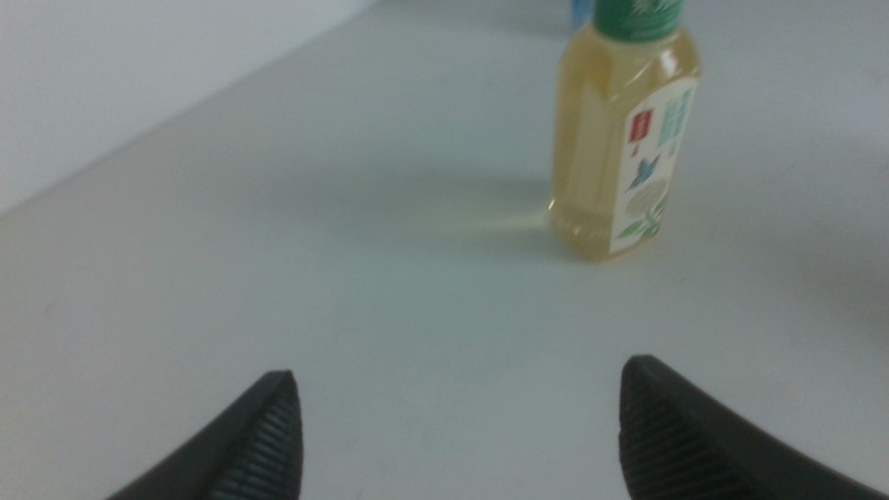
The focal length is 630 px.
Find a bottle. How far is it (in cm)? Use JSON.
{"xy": [628, 67], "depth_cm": 28.8}
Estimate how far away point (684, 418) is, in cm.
9.1
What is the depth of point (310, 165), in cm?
48.2
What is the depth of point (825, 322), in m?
0.348
